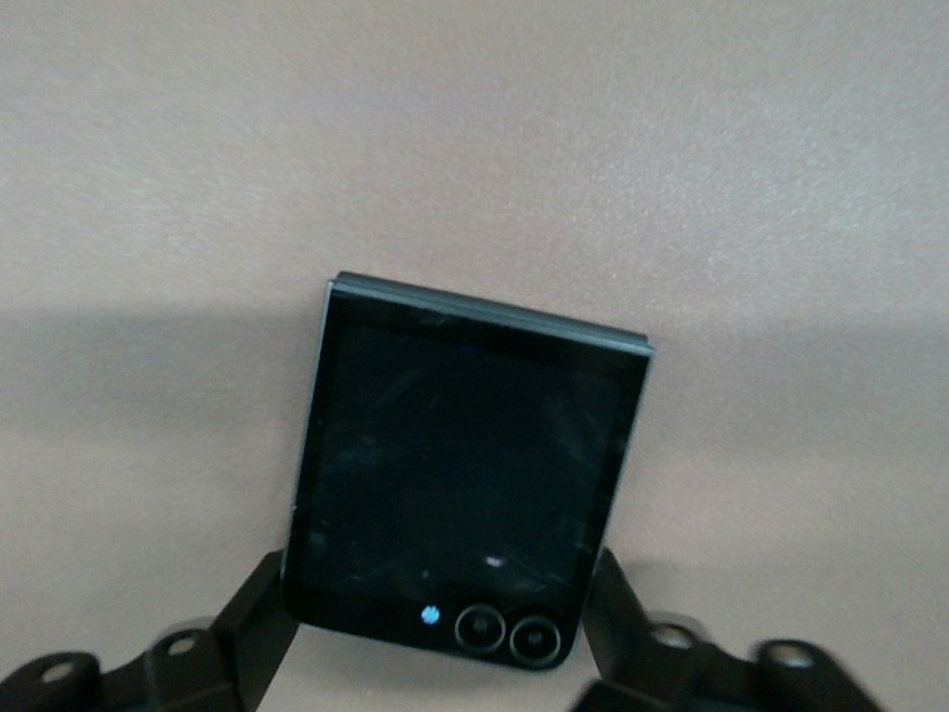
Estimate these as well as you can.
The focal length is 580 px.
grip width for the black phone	2.8in
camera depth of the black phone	5.1in
